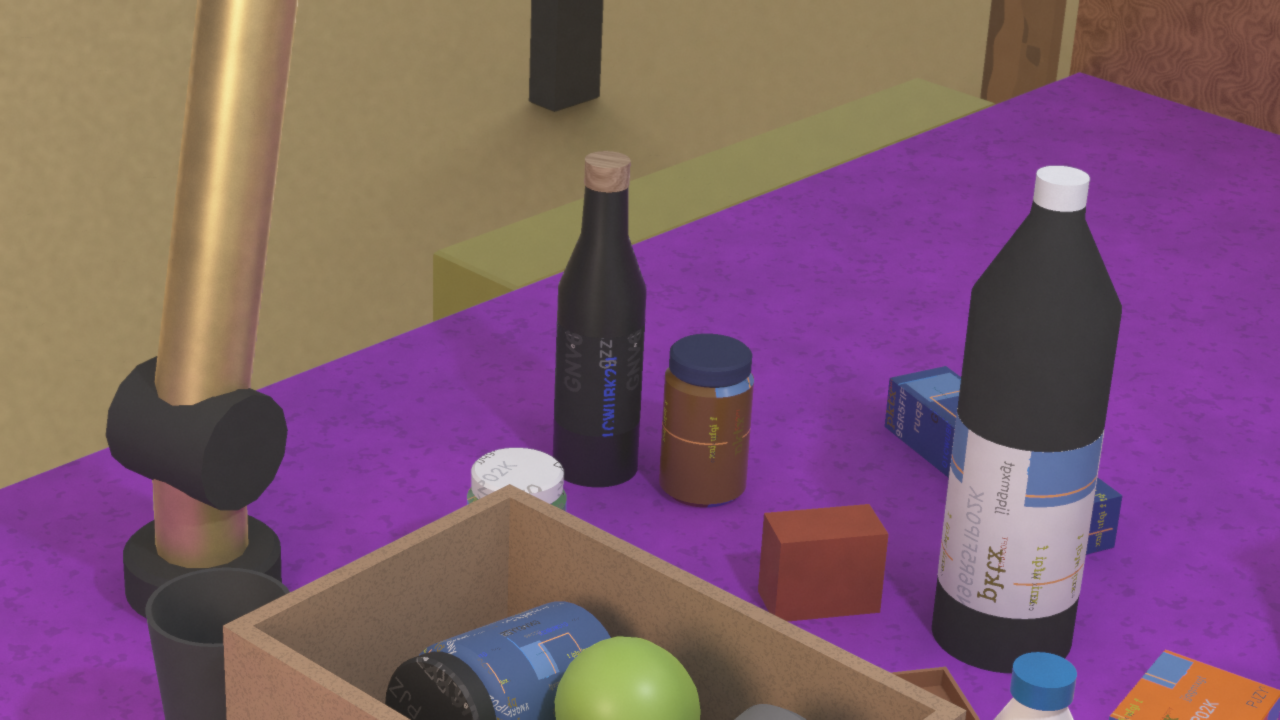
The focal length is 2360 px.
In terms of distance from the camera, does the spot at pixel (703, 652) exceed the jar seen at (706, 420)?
Nope.
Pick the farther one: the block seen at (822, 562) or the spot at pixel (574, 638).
I think the block seen at (822, 562).
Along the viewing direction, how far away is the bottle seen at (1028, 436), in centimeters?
About 137 centimetres from the camera.
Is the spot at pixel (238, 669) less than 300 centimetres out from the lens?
Yep.
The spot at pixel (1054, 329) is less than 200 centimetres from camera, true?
Yep.
